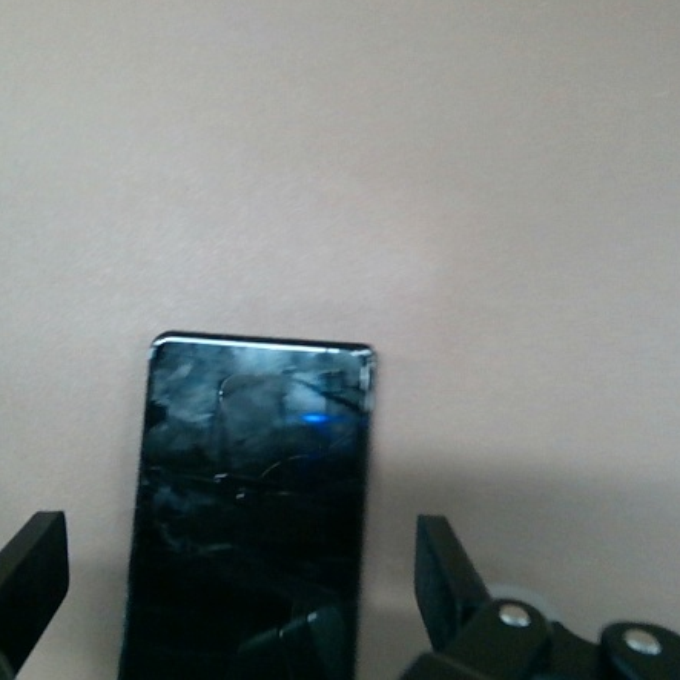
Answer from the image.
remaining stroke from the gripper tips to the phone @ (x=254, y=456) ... 3 cm
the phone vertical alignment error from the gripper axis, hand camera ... Up by 1 cm
